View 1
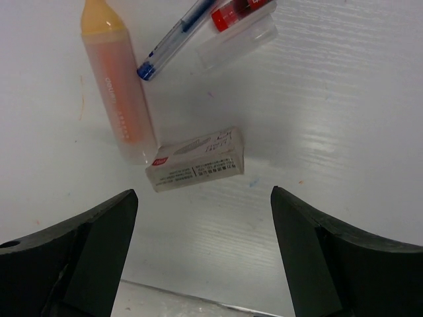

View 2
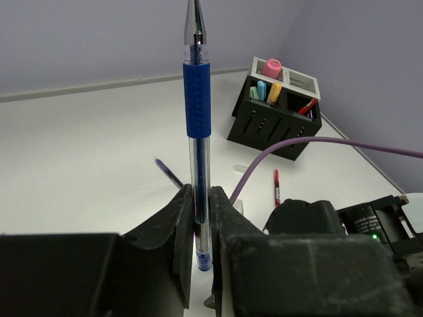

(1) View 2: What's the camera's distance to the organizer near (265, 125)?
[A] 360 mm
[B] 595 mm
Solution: B
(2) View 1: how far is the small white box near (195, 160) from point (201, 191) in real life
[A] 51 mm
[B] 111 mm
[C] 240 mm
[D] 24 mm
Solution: A
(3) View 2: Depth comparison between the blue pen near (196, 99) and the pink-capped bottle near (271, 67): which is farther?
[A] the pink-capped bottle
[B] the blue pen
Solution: A
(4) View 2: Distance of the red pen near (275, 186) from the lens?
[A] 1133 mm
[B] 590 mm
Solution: B
